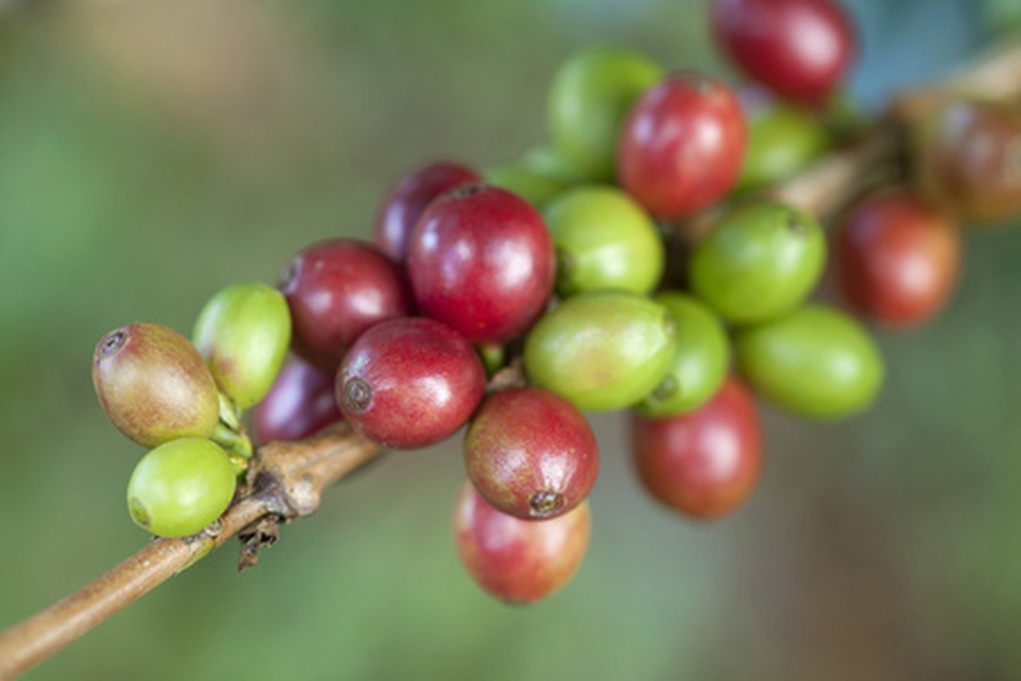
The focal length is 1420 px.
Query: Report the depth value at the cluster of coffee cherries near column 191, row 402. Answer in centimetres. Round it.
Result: The cluster of coffee cherries near column 191, row 402 sits about 13 cm away.
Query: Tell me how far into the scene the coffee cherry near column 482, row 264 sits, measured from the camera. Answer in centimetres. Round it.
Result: Depth: 14 cm.
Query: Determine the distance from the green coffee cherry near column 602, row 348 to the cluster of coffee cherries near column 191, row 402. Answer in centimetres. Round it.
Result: Close to 4 cm.
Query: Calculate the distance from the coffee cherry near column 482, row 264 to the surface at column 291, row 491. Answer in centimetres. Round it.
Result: About 3 cm apart.
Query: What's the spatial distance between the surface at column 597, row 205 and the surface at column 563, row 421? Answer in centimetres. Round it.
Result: ~3 cm
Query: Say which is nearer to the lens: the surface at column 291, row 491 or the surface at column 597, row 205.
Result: The surface at column 291, row 491, by the look of it.
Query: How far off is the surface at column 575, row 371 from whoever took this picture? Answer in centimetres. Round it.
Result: It's about 14 cm away.
